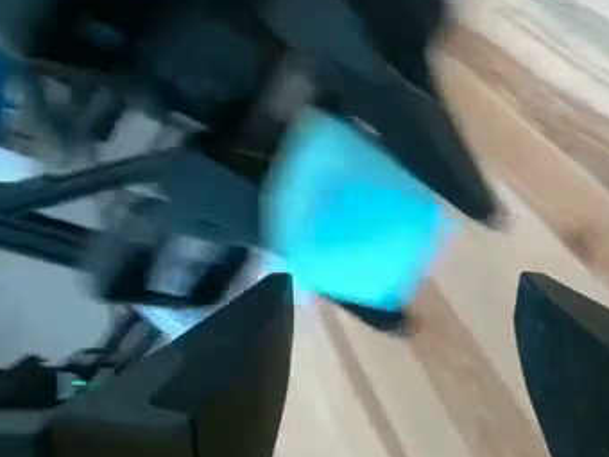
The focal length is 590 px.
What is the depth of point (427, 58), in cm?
17.3
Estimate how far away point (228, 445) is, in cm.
7.1
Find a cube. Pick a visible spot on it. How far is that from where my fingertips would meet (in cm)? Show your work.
Where the fingertips would meet: at (409, 299), depth ~ 10.9 cm
Cube: at (353, 233), depth ~ 14.7 cm
Ahead = object depth - fingertip depth = 14.7 - 10.9 = 3.8 cm
Right of the fingertips ~ -1.0 cm
Down from the fingertips ~ -1.0 cm
Total distance = sqrt(ahead**2 + right**2 + down**2) = sqrt(3.8**2 + (-1.0)**2 + (-1.0)**2) = 4.1 cm
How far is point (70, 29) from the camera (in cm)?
14.7
